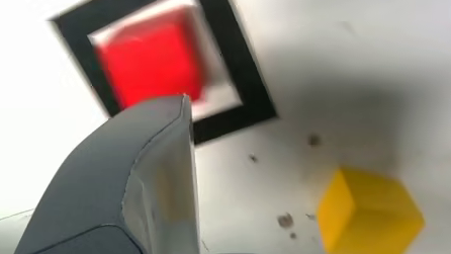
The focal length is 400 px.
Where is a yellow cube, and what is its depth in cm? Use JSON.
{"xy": [369, 218], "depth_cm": 21.0}
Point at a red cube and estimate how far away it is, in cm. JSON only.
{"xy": [150, 61], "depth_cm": 18.1}
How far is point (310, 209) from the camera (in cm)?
26.3
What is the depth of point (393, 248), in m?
0.22
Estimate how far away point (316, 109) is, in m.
0.23
